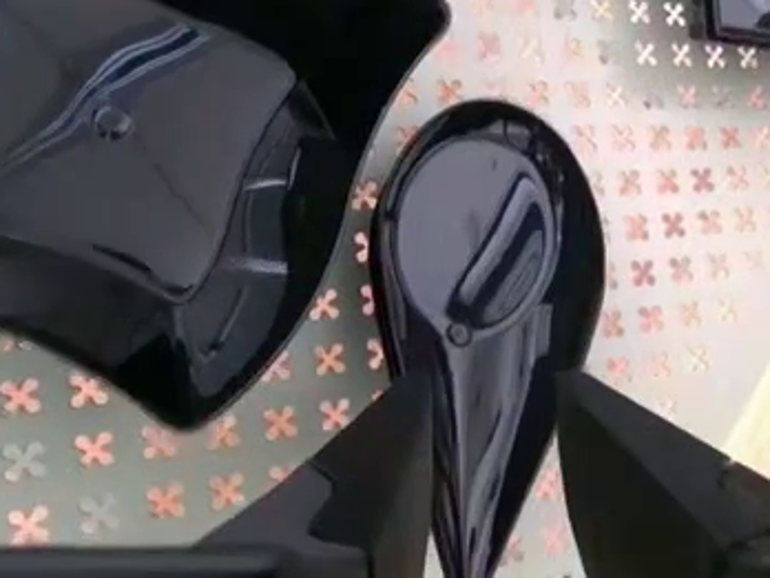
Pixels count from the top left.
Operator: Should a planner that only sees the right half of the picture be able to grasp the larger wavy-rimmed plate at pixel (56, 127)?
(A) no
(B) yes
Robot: A
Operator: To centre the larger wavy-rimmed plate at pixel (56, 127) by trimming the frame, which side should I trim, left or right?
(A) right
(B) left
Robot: A
